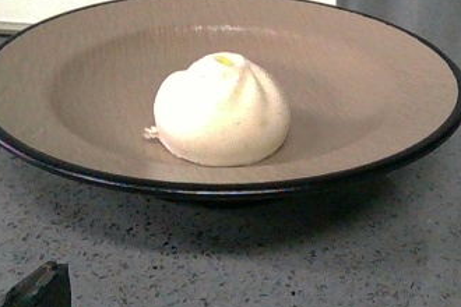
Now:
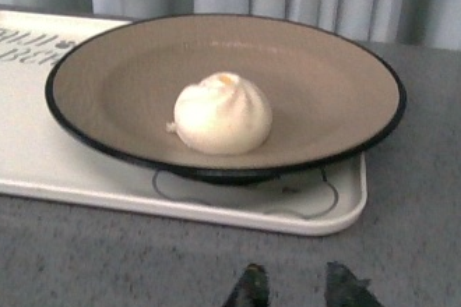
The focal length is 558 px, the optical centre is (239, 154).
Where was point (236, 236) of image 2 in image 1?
hidden
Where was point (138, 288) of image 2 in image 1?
hidden
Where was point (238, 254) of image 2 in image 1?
hidden
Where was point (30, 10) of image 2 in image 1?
out of view
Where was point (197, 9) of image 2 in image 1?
out of view
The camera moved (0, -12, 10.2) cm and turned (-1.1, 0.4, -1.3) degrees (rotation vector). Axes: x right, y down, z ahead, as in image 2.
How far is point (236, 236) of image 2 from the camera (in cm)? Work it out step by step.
Same point in image 1: hidden, so can't triangulate
Depth ≈ 31.0 cm
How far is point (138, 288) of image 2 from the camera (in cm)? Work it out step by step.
Same point in image 1: hidden, so can't triangulate
Depth ≈ 27.5 cm
